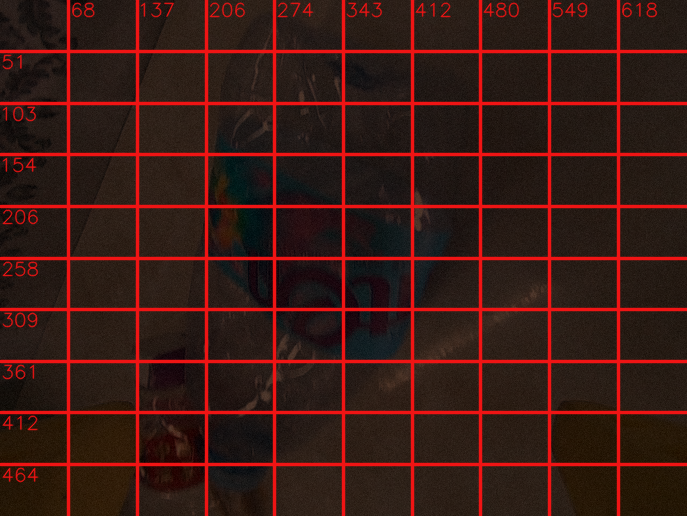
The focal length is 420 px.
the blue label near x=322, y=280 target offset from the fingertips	left by 0.6 cm, up by 1.5 cm, forward by 3.8 cm
